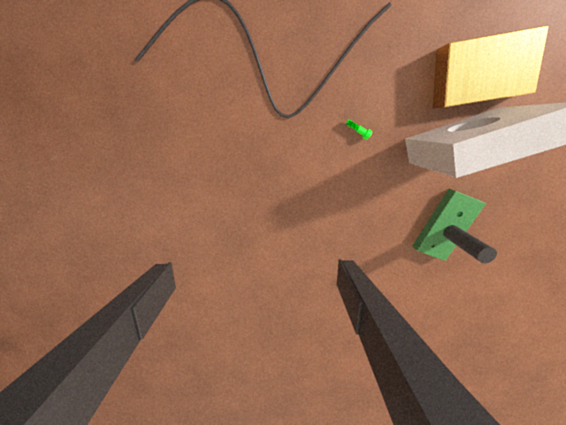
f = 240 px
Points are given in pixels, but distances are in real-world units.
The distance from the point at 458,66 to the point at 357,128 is 9 cm.
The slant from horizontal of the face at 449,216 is 0°.
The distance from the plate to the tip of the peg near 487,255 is 5 cm.
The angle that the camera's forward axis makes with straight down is 20°.
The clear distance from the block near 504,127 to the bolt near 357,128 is 4 cm.
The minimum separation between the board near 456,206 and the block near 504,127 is 4 cm.
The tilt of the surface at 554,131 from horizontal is 0°.
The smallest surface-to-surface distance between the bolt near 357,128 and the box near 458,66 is 6 cm.
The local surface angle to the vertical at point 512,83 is 90°.
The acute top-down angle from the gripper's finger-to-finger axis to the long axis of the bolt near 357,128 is 30°.
